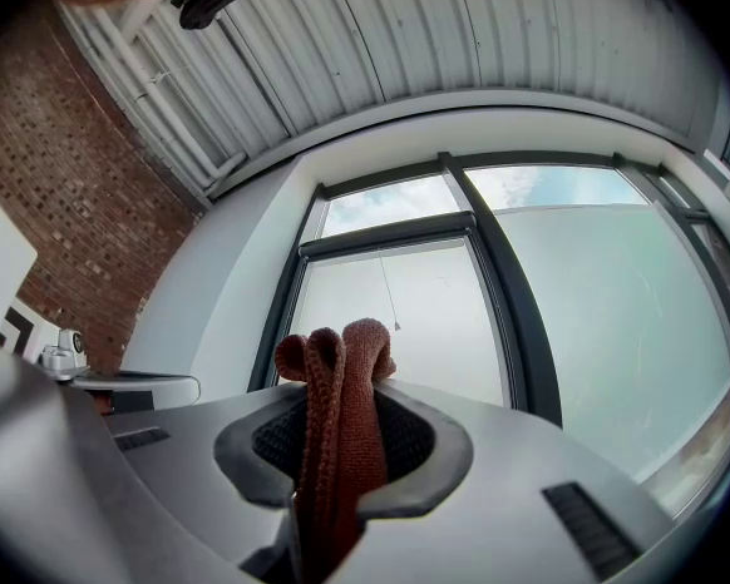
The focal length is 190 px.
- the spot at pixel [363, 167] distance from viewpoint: 1208mm
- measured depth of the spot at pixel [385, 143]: 1060mm
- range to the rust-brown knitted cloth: 74mm
